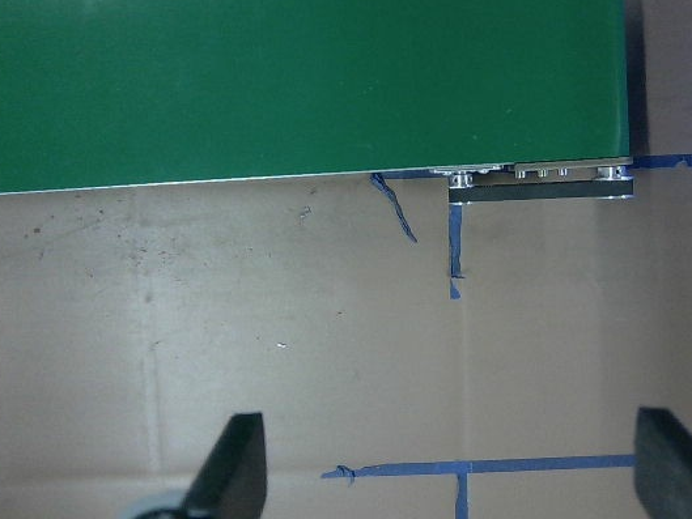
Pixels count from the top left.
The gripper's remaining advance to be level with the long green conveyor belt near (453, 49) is 25.6 cm.
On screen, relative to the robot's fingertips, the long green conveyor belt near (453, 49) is higher.
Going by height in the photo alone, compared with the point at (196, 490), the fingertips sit higher.
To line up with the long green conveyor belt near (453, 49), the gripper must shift right.
